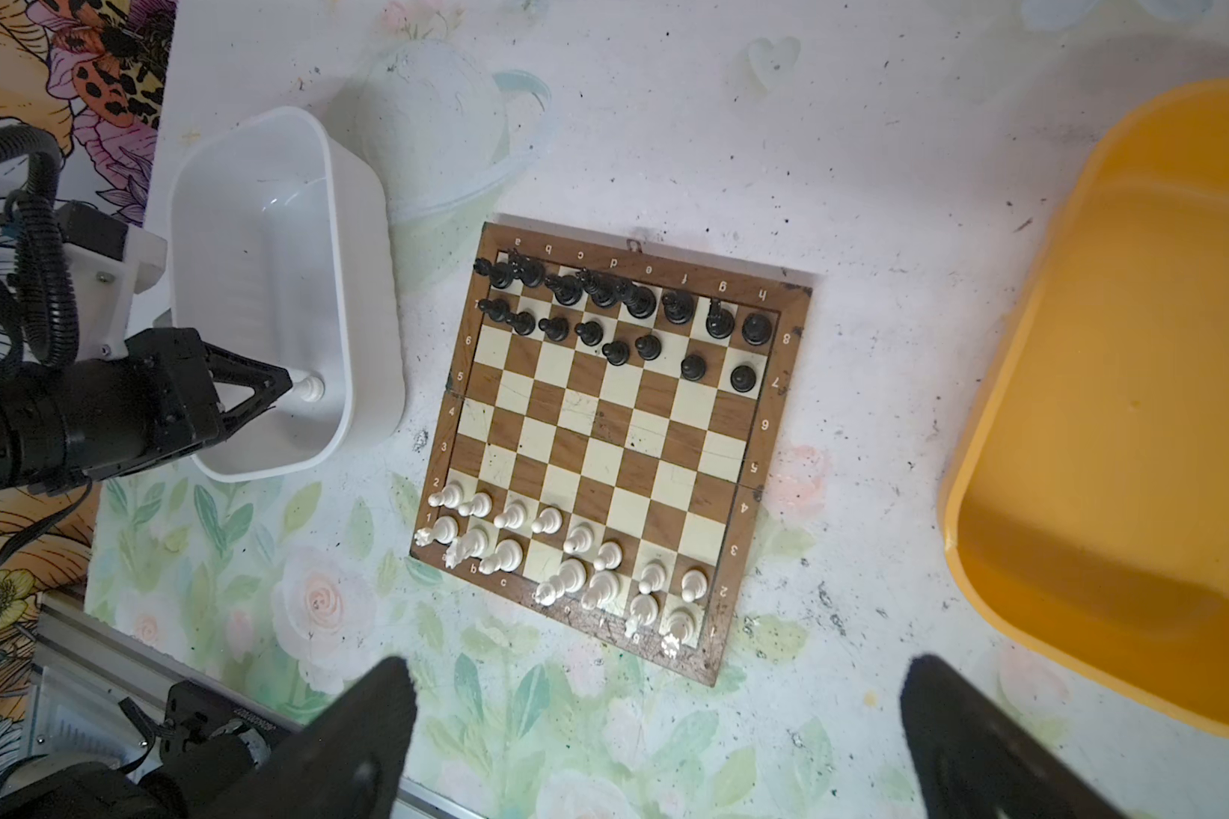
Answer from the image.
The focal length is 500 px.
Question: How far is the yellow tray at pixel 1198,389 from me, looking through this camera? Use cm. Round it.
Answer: 26cm

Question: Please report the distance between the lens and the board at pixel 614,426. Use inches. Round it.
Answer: 13in

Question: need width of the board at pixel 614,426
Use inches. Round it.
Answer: 9in

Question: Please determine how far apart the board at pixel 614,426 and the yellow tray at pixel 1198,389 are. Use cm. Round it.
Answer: 32cm

